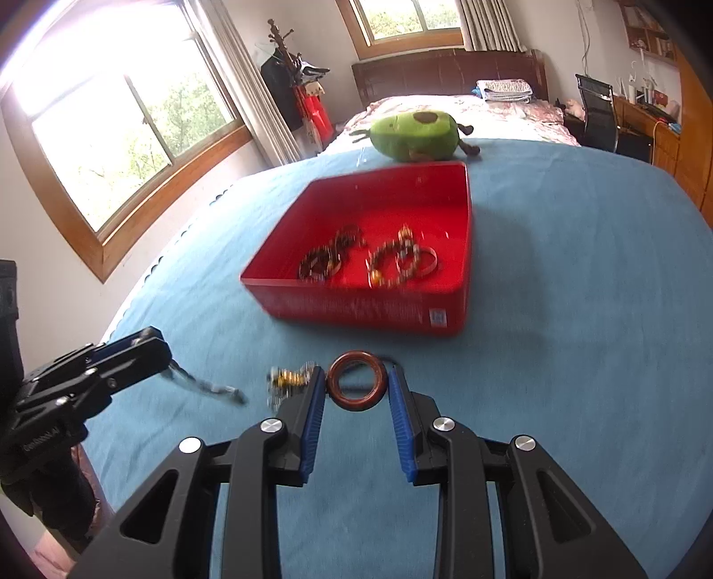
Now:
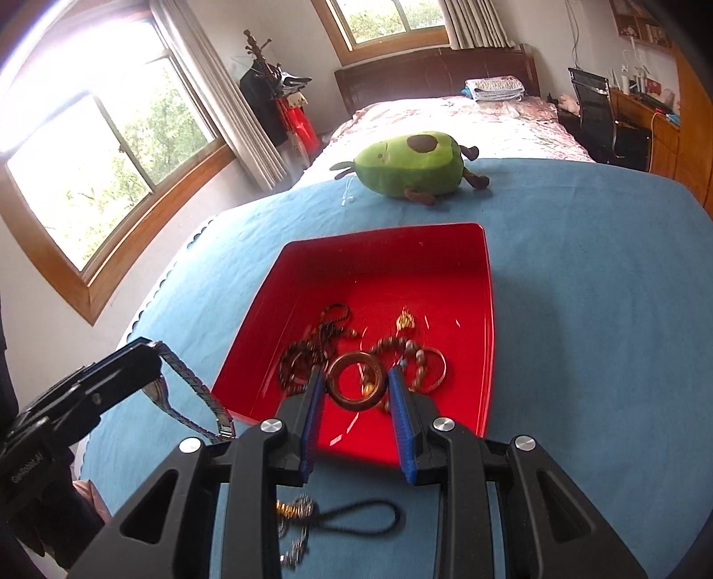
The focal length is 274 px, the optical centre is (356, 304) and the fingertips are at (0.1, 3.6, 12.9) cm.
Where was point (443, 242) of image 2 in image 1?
[436, 179]
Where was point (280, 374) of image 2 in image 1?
[299, 273]
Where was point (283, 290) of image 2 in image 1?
[306, 214]
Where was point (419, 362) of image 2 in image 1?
[415, 253]
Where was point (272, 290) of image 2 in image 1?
[296, 214]
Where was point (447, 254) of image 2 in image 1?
[439, 188]
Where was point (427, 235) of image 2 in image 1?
[424, 174]
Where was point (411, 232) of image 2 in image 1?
[412, 171]
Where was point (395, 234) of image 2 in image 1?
[400, 172]
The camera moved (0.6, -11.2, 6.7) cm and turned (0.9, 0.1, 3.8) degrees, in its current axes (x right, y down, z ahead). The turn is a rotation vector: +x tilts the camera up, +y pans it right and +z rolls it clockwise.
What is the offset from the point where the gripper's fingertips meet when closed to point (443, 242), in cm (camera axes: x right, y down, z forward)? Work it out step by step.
In image 1: (436, 179)
Lens distortion: too large to triangulate
Estimated depth ~ 28.1 cm
Right of the camera ~ 9.4 cm
Down from the camera ~ -6.6 cm
Offset = (right, down, depth) - fingertips = (9.4, -6.6, 28.1) - (0.1, 3.6, 12.9) = (9.3, -10.2, 15.2) cm
If I closed now, would that point be between the fingertips? no
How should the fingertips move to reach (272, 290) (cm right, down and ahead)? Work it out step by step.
In image 1: (296, 214)
Lens distortion: too large to triangulate
Estimated depth ~ 32.7 cm
Right of the camera ~ -10.4 cm
Down from the camera ~ -1.7 cm
Offset = (right, down, depth) - fingertips = (-10.4, -1.7, 32.7) - (0.1, 3.6, 12.9) = (-10.5, -5.3, 19.8) cm
If I closed now, would that point be between the fingertips? no
